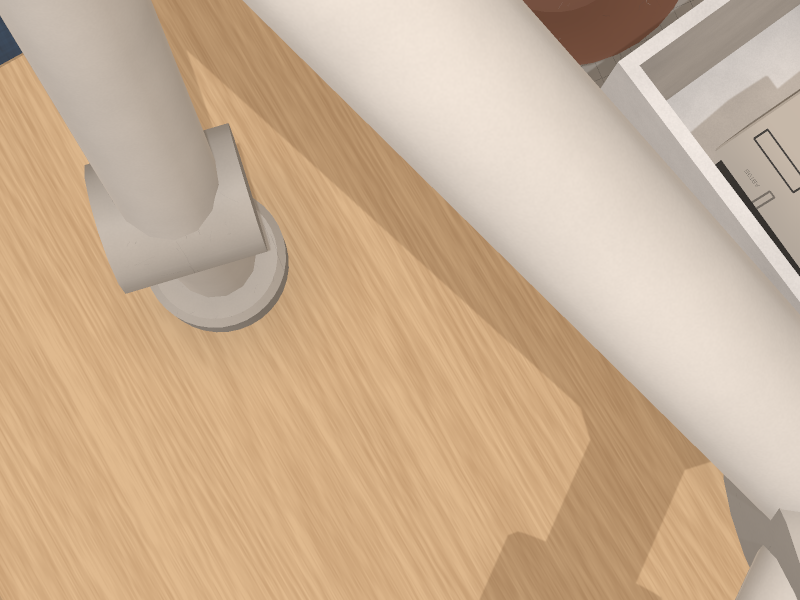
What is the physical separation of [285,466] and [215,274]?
5.50 inches

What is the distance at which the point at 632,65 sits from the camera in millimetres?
505

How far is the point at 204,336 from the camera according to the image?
711mm

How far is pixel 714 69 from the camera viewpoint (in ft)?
2.395

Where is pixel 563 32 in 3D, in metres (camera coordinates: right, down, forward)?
(0.086, -0.140, 0.722)

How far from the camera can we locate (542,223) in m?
0.288

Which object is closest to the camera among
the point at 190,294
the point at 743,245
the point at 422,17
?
the point at 422,17

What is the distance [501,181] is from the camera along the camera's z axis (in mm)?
282

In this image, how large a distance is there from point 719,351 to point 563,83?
0.074m

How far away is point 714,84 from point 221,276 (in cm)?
28.9

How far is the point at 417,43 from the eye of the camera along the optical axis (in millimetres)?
264

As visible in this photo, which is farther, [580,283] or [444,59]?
[580,283]

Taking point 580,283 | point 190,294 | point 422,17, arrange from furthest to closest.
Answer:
point 190,294, point 580,283, point 422,17

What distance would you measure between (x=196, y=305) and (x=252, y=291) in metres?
0.028

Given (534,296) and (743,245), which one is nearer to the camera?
(743,245)

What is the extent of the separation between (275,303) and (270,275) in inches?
1.23

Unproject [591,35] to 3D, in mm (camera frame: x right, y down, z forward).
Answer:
(100, -138, 720)

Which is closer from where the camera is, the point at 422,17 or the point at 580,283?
the point at 422,17

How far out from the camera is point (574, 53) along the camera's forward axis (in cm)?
71.6

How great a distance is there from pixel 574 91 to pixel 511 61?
18mm

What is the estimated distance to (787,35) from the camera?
73.3 cm

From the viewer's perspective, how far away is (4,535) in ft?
2.287

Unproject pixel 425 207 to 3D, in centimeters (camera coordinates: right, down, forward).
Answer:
(1.3, -4.8, 72.1)
